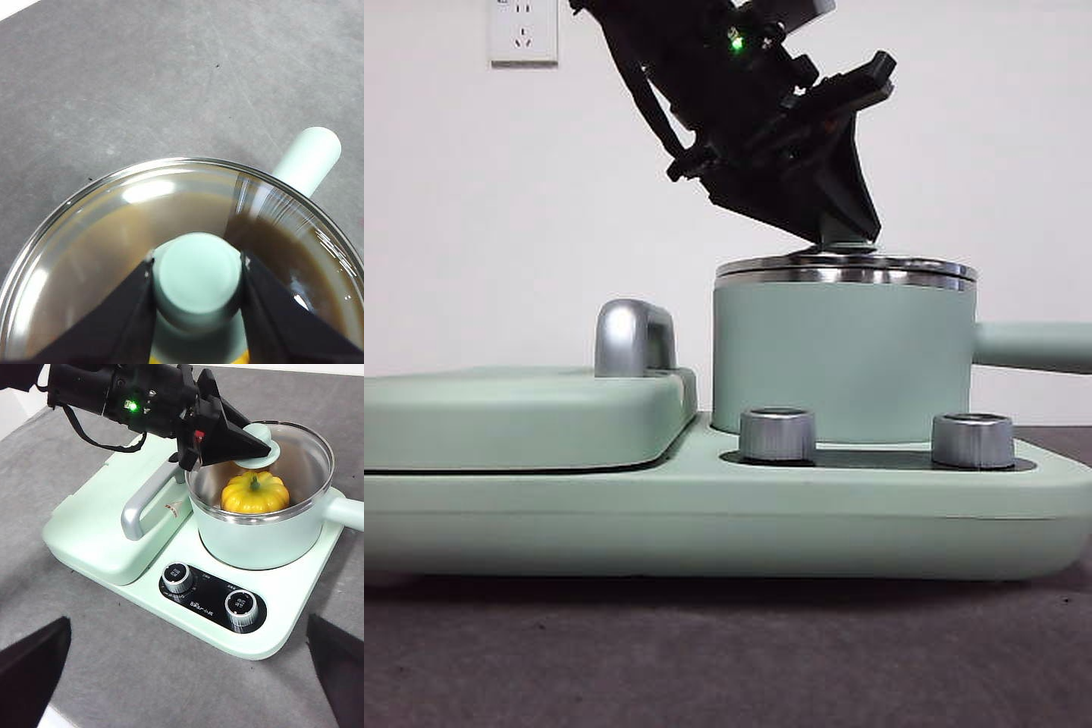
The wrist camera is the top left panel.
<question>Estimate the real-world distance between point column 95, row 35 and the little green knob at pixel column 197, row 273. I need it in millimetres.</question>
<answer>449 millimetres</answer>
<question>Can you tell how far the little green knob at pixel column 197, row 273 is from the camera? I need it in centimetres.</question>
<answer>10.7 centimetres</answer>
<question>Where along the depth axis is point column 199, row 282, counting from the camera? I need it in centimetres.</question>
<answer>10.5 centimetres</answer>
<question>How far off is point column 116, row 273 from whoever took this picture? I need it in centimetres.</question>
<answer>18.6 centimetres</answer>
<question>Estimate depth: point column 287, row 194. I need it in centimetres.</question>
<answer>18.4 centimetres</answer>
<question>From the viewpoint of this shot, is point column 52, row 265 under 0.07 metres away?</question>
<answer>Nope</answer>
